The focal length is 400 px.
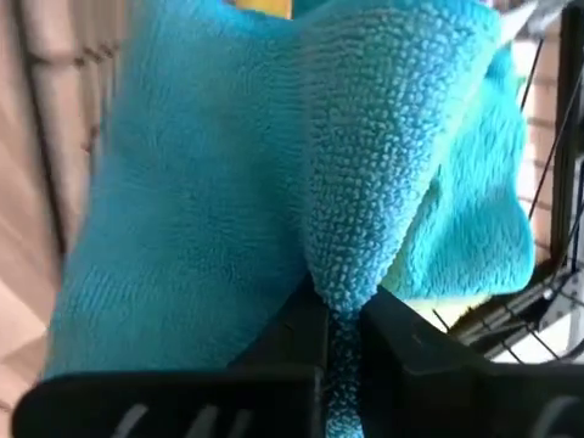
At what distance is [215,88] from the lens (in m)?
0.11

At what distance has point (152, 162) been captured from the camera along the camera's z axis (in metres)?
0.11

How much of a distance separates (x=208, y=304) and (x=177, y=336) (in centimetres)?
1.1

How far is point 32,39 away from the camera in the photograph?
18.1cm

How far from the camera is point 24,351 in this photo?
0.24 metres

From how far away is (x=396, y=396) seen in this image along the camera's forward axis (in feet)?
0.20

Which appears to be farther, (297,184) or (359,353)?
(297,184)

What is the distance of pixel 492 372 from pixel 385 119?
0.180ft

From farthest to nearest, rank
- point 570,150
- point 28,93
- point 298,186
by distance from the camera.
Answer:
point 570,150, point 28,93, point 298,186

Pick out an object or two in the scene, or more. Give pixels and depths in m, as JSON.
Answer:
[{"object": "teal microfiber towel", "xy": [258, 158], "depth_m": 0.106}]

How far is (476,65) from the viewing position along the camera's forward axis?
0.08m

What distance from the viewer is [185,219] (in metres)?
0.11

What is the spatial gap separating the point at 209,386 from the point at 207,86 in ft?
0.31

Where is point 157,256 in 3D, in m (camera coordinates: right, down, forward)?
(-0.036, 0.010, 0.107)

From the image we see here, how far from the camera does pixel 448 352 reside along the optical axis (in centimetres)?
6.2

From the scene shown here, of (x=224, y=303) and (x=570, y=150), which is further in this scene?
(x=570, y=150)

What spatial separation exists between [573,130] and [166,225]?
0.37 metres

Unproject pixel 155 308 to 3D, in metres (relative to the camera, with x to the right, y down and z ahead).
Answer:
(-0.036, 0.023, 0.103)
